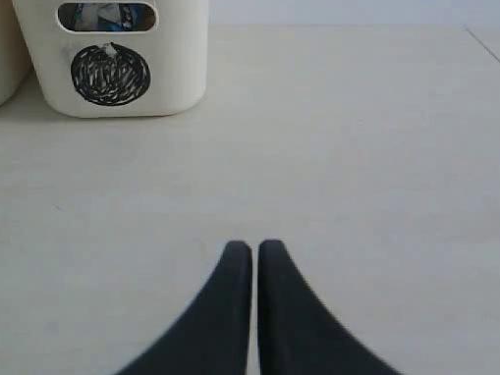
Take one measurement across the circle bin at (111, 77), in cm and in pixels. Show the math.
Actual span ≈ 15.6 cm
Edge pixels: (21, 23), (207, 23)
Span in pixels = 207 − 21 = 186 px
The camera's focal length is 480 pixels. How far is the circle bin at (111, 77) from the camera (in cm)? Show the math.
Distance = focal length × actual span / span in pixels = 480 × 15.6 / 186 = 40.3 cm
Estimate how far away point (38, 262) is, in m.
0.33
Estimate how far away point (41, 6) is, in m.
0.39
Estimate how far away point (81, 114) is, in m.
0.46
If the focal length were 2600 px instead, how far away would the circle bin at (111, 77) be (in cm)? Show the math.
Distance = focal length × actual span / span in pixels = 2600 × 15.6 / 186 = 218.1 cm
